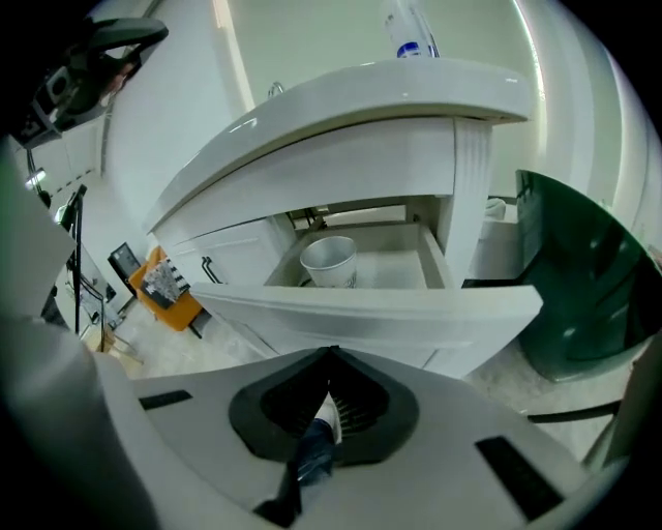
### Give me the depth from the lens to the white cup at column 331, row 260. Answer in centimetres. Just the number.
26.6

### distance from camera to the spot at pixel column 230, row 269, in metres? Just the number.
0.405

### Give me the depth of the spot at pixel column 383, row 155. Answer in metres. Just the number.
0.152

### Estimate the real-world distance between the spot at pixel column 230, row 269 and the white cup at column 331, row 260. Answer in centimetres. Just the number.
32.6

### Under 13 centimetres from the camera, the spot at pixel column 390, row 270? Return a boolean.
false

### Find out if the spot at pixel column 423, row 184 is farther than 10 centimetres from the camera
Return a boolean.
true

